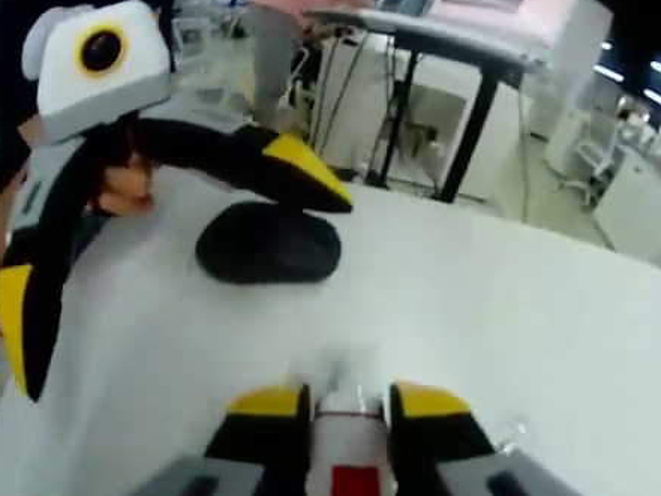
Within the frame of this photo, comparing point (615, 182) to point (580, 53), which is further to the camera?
point (580, 53)

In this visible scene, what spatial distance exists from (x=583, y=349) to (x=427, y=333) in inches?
6.12

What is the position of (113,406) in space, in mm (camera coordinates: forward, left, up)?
(126, 121, -86)

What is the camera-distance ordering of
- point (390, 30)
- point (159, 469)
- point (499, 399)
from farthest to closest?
point (390, 30)
point (499, 399)
point (159, 469)

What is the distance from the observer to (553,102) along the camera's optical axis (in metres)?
3.139

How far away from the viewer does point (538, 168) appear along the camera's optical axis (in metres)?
2.725

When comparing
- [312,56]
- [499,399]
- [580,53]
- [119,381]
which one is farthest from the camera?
[580,53]

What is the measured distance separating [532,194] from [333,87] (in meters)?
1.841

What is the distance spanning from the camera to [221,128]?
145 mm

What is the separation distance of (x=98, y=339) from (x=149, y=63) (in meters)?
0.163

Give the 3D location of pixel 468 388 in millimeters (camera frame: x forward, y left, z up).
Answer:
(168, -85, -88)

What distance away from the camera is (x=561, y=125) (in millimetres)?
2575

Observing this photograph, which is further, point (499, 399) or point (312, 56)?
point (312, 56)

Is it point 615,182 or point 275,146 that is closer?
point 275,146

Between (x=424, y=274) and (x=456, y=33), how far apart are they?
0.236 m

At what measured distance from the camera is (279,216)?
215 millimetres

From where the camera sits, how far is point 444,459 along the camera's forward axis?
0.059 meters

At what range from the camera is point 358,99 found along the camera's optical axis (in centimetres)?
151.2

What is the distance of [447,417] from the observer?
0.254ft

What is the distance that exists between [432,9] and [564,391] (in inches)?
25.40

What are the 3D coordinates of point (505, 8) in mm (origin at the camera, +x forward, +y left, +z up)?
(301, -246, 349)

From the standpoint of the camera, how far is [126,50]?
115mm

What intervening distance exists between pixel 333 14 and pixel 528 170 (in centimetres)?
309.4
